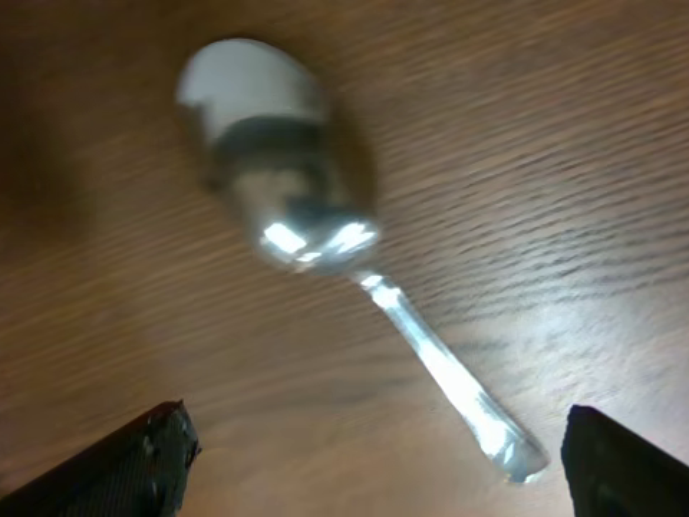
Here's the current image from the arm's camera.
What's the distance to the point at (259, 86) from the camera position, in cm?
about 12.3cm
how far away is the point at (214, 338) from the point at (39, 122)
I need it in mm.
about 76mm
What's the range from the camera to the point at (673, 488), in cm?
about 5.9cm
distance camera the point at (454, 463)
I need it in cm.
about 18.0cm
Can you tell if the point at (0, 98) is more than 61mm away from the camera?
yep
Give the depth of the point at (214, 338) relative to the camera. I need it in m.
about 0.151m
